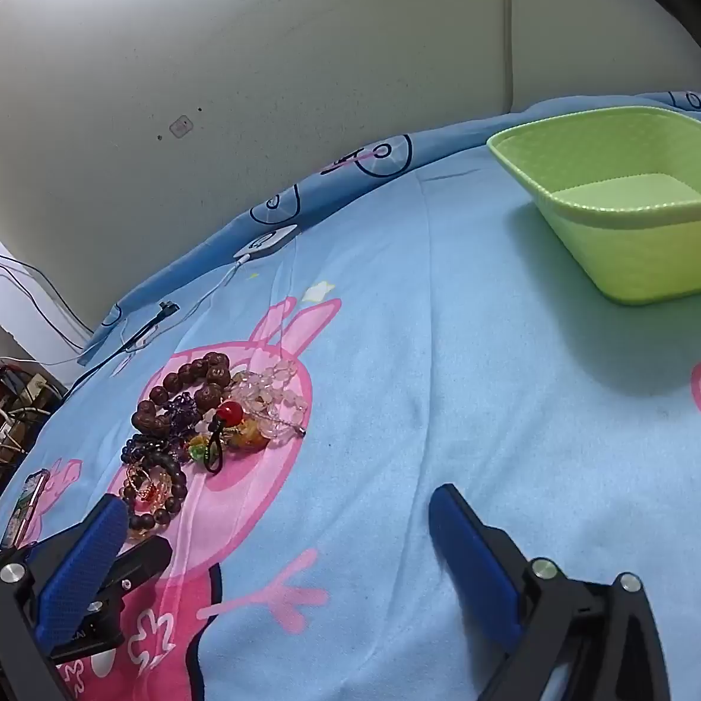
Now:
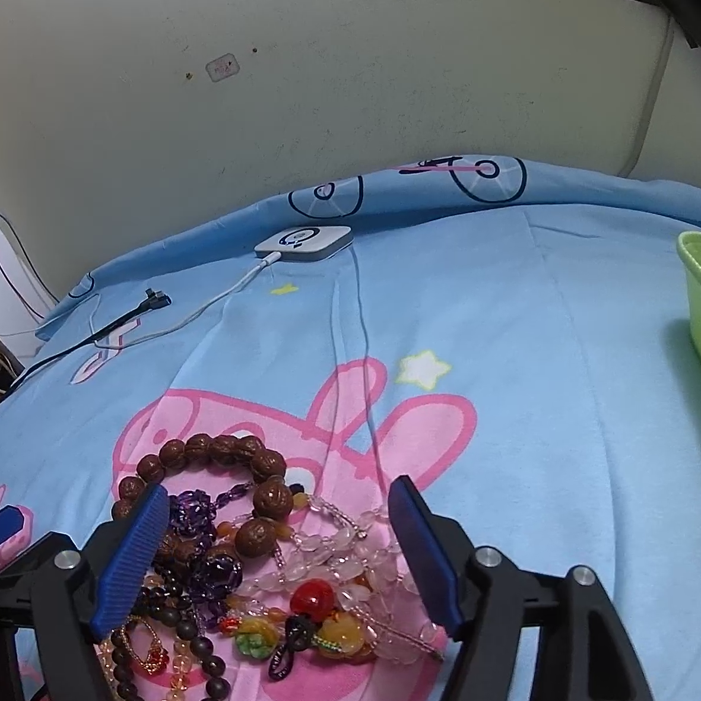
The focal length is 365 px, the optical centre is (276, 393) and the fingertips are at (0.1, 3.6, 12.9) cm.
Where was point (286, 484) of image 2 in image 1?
[228, 368]
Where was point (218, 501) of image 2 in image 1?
[194, 392]
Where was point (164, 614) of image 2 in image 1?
[154, 455]
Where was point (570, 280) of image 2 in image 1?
[439, 207]
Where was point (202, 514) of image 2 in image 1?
[185, 402]
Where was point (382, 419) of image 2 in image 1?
[287, 324]
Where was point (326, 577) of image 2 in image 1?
[238, 400]
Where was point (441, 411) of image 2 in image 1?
[322, 309]
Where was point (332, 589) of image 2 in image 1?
[240, 405]
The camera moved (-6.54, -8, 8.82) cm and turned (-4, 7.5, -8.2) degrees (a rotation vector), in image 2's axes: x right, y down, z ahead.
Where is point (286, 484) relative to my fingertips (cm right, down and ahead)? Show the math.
Match in image 1: (228, 368)
Lens distortion: small
Without the rotation = (228, 368) rotated by (4, -7.5, 8.2) degrees = (184, 331)
Disparity in y = 331 - 484 = -153 px
Pixels from centre = 331 - 393 = -62 px
Depth = (focal length * move down - pixels from centre * move ahead) / disparity = (365 * (-8) - (-62) * 8.82) / (-153) = (-2920 - (-546.84)) / (-153) = -2373.16 / (-153) = 15.5 cm
Right of the camera = (x - centre x) * depth / focal length = (286 - 276) * 15.5 / 365 = 0.4 cm
Down from the camera = (y - centre y) * depth / focal length = (484 - 393) * 15.5 / 365 = 3.9 cm
Offset = (right, down, depth) - fingertips = (0.4, 3.9, 15.5) - (0.1, 3.6, 12.9) = (0.3, 0.3, 2.6) cm
Would the fingertips close on that exact spot? no
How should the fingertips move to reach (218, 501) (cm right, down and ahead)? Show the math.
Match in image 1: (194, 392)
Lens distortion: small
Without the rotation = (194, 392) rotated by (4, -7.5, 8.2) degrees = (145, 350)
Disparity in y = 350 - 501 = -151 px
Pixels from centre = 350 - 393 = -43 px
Depth = (focal length * move down - pixels from centre * move ahead) / disparity = (365 * (-8) - (-43) * 8.82) / (-151) = (-2920 - (-379.26)) / (-151) = -2540.74 / (-151) = 16.8 cm
Right of the camera ≈ -2.8 cm
Down from the camera ≈ 5.1 cm
Offset = (right, down, depth) - fingertips = (-2.8, 5.1, 16.8) - (0.1, 3.6, 12.9) = (-2.9, 1.5, 3.9) cm
Would the fingertips close on that exact spot? no
